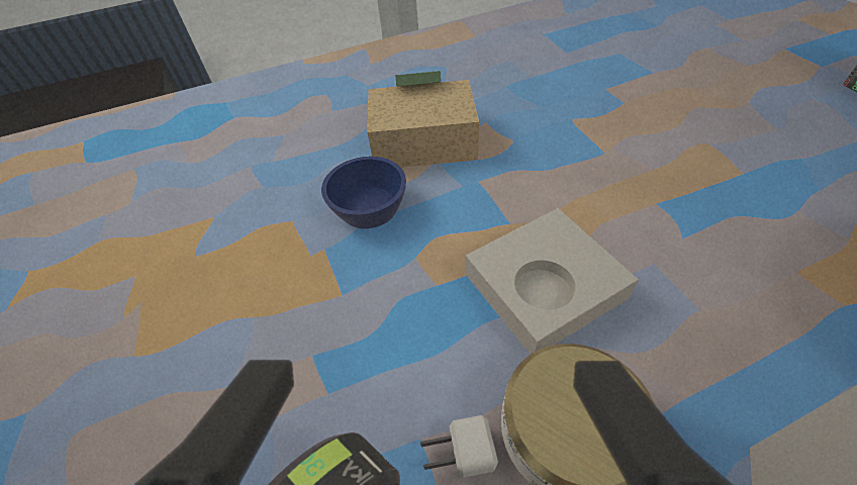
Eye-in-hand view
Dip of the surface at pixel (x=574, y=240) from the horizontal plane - 0 degrees
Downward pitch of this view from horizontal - 50 degrees
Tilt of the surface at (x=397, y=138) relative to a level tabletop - 90 degrees
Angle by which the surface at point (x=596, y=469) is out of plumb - 90 degrees
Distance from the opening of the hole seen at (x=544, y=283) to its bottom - 12 mm
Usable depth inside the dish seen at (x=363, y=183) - 26 mm
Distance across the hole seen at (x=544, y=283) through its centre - 42 mm
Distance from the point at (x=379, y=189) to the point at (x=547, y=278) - 178 mm
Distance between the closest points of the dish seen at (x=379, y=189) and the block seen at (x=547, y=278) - 78 mm
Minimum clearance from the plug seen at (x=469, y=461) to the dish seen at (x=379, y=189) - 174 mm
